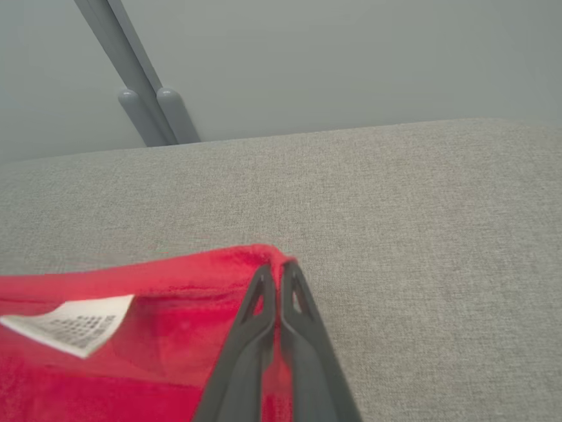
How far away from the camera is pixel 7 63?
0.514 metres

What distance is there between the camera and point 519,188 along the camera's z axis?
21.4 cm

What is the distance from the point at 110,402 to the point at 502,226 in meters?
0.240

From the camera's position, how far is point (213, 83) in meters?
0.526

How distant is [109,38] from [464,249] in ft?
1.795

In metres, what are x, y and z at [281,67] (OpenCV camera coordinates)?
(0.000, -0.213, 0.500)

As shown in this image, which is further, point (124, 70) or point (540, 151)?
point (124, 70)

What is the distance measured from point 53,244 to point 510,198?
311 millimetres

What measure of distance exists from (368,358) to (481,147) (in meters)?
0.181

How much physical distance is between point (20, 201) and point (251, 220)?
197mm

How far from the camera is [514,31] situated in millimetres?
435

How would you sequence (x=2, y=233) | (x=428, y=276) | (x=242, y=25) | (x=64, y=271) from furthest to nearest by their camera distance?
(x=242, y=25) → (x=2, y=233) → (x=64, y=271) → (x=428, y=276)

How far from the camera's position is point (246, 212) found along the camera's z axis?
221mm

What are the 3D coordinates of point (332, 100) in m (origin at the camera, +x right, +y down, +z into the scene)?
(0.083, -0.177, 0.538)

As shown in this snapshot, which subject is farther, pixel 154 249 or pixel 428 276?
pixel 154 249

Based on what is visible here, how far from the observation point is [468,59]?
1.538 feet

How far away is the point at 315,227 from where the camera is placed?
0.208 metres

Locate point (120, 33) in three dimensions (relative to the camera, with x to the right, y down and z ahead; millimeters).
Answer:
(-236, -260, 486)

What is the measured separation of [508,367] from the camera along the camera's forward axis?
14.9 cm

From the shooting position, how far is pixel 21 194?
26.1cm

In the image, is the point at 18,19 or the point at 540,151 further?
the point at 18,19

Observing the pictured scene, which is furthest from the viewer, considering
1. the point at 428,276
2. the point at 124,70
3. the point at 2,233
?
the point at 124,70

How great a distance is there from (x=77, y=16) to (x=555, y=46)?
2.159 ft
